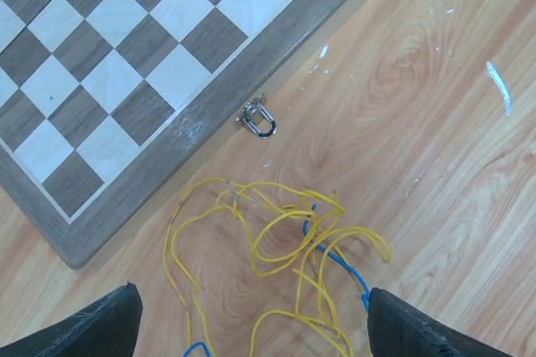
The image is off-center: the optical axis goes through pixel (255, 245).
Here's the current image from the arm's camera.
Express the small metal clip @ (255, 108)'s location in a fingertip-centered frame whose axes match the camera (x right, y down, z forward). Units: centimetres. 0.1, -10.1, 12.0
